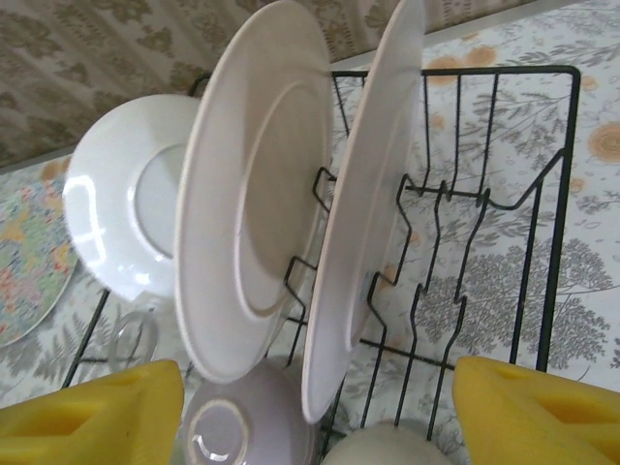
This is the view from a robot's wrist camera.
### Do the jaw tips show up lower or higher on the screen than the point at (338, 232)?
lower

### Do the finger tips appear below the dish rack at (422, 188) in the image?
yes

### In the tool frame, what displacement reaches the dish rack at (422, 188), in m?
0.104 to the right, 0.041 down, 0.270 forward

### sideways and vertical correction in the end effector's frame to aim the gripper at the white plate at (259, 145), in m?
0.028 to the left, 0.029 up

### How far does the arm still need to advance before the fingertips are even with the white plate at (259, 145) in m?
0.129

